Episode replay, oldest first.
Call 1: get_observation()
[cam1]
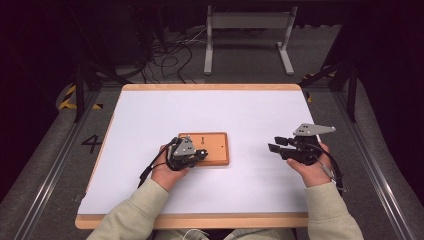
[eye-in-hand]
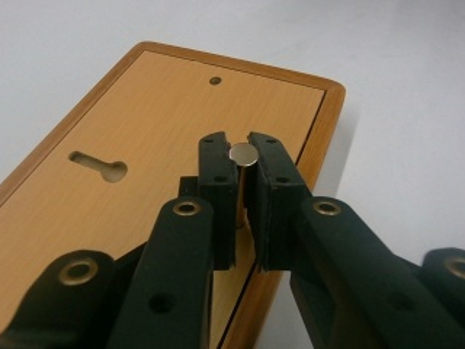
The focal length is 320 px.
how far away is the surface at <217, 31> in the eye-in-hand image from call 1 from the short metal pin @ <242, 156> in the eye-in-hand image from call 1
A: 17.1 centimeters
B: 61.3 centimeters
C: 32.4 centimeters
A
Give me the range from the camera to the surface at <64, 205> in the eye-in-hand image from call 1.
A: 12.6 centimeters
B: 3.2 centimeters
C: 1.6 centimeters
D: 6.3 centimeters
A
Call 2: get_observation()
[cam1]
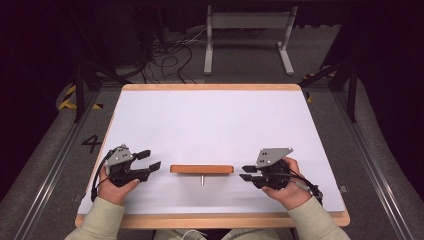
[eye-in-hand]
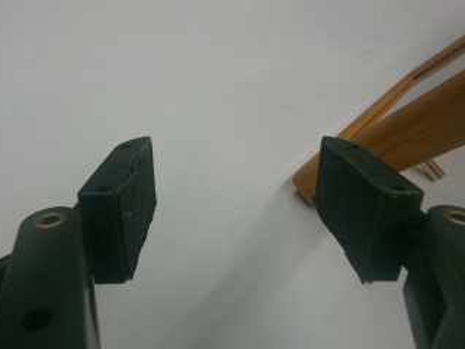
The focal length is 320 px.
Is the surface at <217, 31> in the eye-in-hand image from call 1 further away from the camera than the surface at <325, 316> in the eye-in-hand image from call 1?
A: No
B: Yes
B
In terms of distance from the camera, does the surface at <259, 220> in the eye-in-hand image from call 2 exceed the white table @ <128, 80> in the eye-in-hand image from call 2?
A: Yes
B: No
B
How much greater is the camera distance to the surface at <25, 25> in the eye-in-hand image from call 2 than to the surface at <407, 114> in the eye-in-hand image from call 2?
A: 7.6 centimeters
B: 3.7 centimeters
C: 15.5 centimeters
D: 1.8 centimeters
C
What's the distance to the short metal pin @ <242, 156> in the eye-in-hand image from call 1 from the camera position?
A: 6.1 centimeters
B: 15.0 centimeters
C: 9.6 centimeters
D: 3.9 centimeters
C
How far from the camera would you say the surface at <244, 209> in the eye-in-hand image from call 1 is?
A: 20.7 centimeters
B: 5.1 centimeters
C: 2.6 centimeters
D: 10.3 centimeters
D
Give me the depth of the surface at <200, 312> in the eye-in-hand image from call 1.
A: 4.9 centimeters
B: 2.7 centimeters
A
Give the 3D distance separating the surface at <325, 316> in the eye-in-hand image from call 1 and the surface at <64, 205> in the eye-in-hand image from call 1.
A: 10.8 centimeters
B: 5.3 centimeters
A
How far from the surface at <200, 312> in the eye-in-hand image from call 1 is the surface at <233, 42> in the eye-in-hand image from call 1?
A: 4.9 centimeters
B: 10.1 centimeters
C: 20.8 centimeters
C
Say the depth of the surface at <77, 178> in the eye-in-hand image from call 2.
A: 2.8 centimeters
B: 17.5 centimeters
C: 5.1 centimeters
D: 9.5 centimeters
B
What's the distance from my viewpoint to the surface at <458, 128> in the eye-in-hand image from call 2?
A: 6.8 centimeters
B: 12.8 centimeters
B
